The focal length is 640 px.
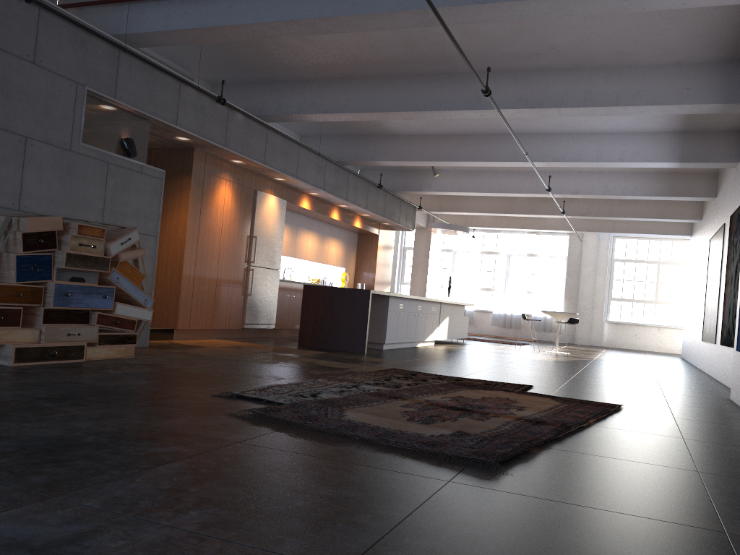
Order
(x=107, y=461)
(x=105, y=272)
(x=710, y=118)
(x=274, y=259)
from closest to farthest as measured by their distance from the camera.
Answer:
1. (x=107, y=461)
2. (x=105, y=272)
3. (x=710, y=118)
4. (x=274, y=259)

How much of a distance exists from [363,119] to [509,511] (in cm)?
786

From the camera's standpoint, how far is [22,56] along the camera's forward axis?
5904mm

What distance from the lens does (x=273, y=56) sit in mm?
8635

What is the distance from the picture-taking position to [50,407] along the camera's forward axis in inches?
144

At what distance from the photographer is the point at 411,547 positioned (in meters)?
2.02

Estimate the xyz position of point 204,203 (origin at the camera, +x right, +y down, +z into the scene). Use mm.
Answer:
(-2800, -1277, 9276)

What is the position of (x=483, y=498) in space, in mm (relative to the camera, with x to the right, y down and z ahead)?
(351, 847, 2614)

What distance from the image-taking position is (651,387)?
8.17 metres

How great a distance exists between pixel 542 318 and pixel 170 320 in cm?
1535

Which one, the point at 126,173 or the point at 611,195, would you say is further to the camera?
the point at 611,195

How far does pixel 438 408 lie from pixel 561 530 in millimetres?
2373

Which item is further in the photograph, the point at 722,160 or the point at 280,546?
the point at 722,160

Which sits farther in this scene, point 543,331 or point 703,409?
point 543,331

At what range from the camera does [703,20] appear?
260 inches

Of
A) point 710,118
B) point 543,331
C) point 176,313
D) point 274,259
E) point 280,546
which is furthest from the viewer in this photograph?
point 543,331

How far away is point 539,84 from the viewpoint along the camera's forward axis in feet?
27.3

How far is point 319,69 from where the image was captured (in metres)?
8.97

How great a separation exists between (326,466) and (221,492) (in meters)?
0.61

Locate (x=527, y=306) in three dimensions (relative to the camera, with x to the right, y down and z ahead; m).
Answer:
(4.59, 0.51, 22.50)

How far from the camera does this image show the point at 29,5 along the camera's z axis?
594 cm

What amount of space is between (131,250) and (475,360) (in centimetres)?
557

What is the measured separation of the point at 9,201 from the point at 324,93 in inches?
188
